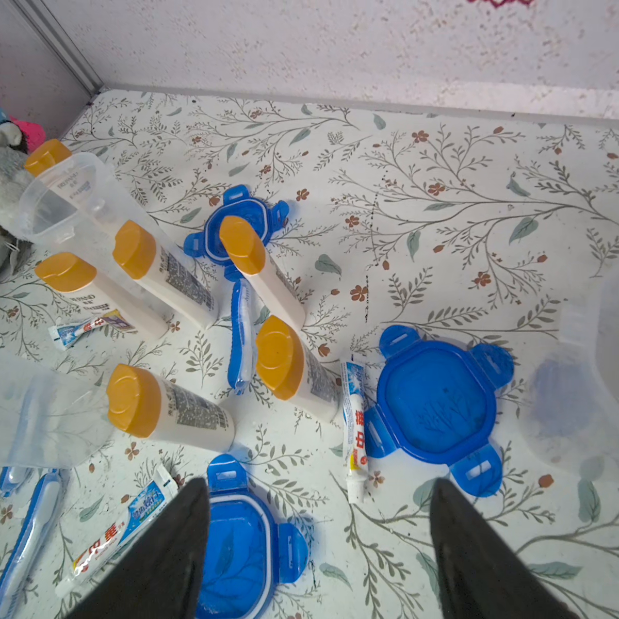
- Distance the end effector must still advance to draw level with the toothpaste tube at (x=352, y=372)? [millimeters] Number only.
= 164
- Distance the end effector must still advance to draw level with the white bottle at (x=253, y=261)? [millimeters] Number only.
= 156
- Distance the end effector must still advance to draw level with the blue lid at (x=432, y=416)? [millimeters] Number only.
= 140
- Is the gripper pointing at the white bottle at (x=253, y=261) tightly enough, meaning within 20 mm? (Y/N)
= N
- I'm aiming for the blue lid at (x=432, y=416): left or right from here?
= right
- Does the end effector need a leftward or rightward shift to align with the toothpaste tube at (x=352, y=372)?
= right
